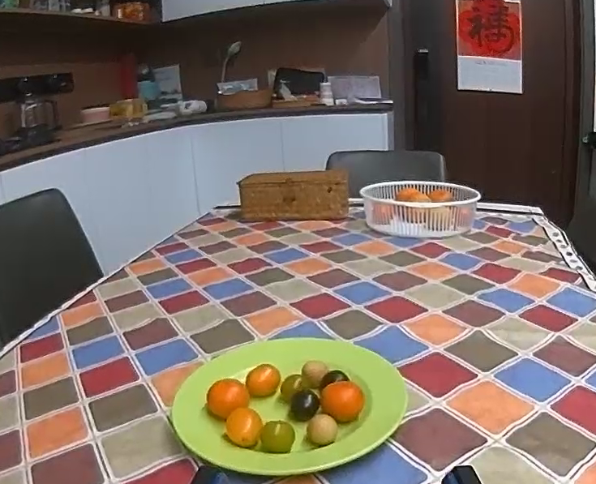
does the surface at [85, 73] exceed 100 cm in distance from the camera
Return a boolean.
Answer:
true
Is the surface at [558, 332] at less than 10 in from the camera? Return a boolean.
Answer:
false
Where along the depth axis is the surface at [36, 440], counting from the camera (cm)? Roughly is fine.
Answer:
42 cm
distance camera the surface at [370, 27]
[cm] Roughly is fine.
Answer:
221 cm
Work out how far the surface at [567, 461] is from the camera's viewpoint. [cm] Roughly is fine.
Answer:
34 cm
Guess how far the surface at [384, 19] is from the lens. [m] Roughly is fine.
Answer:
2.18 m
